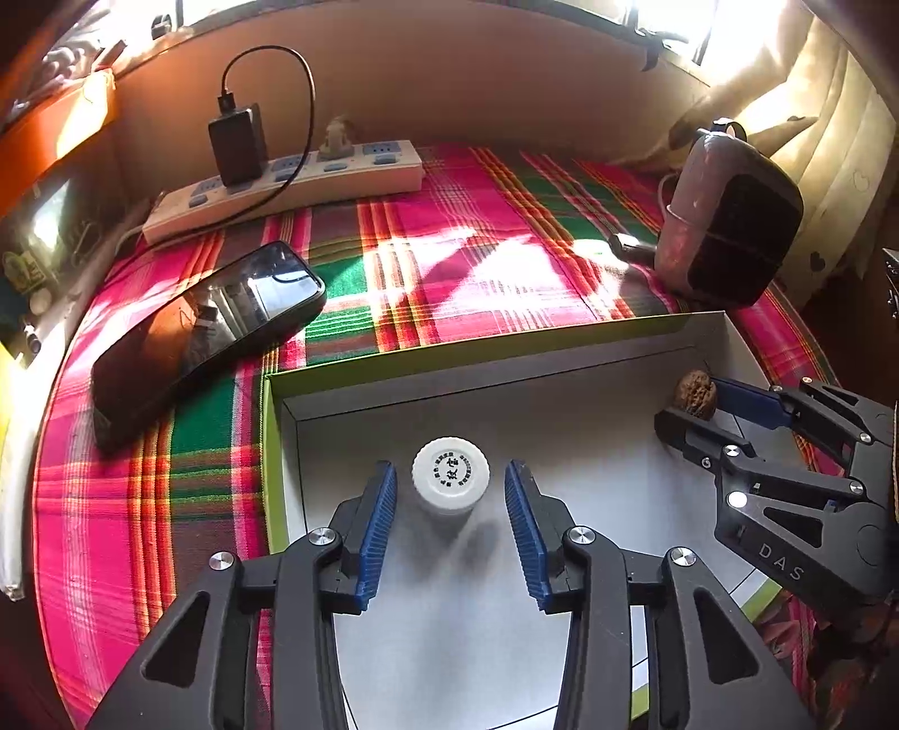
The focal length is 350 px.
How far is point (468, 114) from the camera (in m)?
0.323
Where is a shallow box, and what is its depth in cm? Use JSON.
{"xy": [269, 450], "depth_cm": 10.0}
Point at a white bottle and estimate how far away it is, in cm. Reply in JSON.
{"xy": [449, 476], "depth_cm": 11.4}
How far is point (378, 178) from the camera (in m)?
0.237
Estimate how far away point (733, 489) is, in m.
0.089
